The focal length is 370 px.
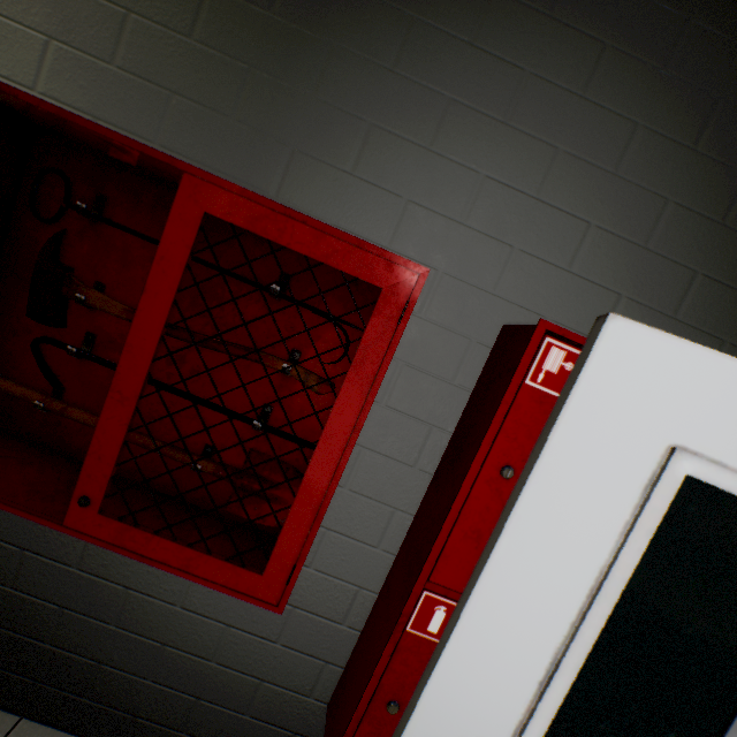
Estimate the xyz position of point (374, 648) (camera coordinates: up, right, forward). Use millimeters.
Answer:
(-906, 20, 1190)

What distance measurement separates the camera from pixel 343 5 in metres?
1.14

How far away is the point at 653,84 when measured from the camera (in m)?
1.17

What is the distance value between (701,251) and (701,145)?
334 mm

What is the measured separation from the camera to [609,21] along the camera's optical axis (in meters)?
1.15

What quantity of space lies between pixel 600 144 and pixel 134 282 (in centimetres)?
159

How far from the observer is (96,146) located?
1.10 meters

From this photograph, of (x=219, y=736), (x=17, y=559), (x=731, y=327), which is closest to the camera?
(x=731, y=327)

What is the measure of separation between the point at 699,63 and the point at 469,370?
3.92 feet

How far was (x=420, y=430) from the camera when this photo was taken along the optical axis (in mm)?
1299

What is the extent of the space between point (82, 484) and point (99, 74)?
1250 mm

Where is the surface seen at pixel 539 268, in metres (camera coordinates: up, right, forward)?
(0.33, 0.57, 1.23)

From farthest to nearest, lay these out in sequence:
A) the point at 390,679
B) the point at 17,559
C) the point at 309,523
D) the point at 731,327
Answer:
1. the point at 17,559
2. the point at 731,327
3. the point at 390,679
4. the point at 309,523

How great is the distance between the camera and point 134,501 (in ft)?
3.98

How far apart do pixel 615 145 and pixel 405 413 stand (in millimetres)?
1107

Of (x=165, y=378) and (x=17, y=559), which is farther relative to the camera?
(x=17, y=559)

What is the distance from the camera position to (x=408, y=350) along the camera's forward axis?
127 centimetres

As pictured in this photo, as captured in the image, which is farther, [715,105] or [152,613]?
[152,613]

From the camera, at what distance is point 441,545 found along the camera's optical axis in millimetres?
1045

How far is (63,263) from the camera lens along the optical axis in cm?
121

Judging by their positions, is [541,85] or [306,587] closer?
[541,85]

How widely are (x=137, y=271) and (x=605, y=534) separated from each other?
57.0 inches

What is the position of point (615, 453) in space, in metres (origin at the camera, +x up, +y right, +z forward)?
(-0.15, 0.43, 0.64)
